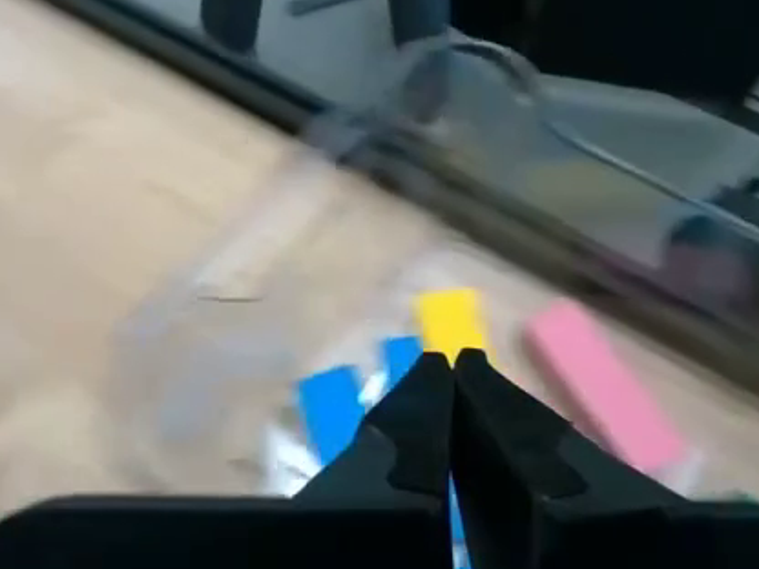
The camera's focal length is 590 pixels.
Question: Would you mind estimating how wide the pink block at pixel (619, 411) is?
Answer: 2.6 cm

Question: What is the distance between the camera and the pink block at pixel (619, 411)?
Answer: 22.9 cm

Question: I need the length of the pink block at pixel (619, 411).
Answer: 7.4 cm

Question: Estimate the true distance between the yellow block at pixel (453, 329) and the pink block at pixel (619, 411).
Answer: 7.1 cm

